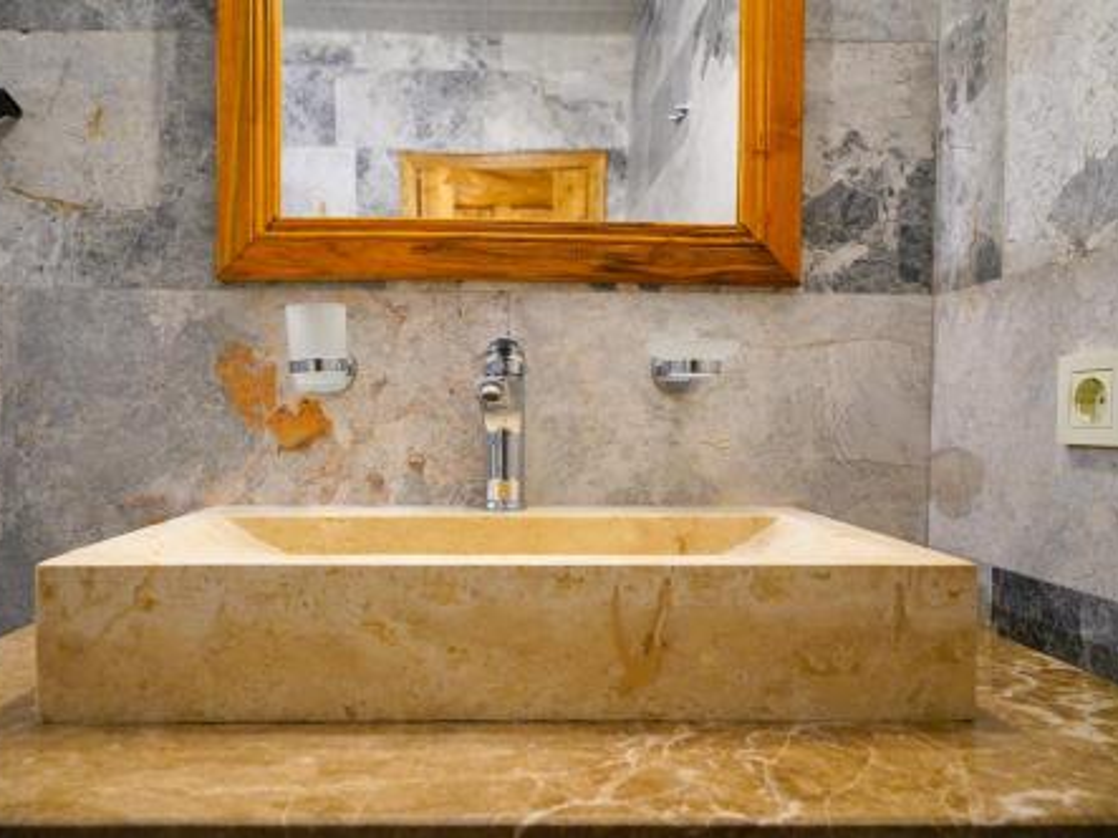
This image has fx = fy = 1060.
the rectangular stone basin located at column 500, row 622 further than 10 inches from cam yes
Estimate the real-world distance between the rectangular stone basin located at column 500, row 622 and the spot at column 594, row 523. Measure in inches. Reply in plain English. approx 12.2 inches
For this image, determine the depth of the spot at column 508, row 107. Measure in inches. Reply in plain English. Somewhere near 41.3 inches.
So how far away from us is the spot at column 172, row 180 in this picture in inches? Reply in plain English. Roughly 42.4 inches.
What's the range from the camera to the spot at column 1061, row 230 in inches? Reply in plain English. Depth: 35.0 inches.
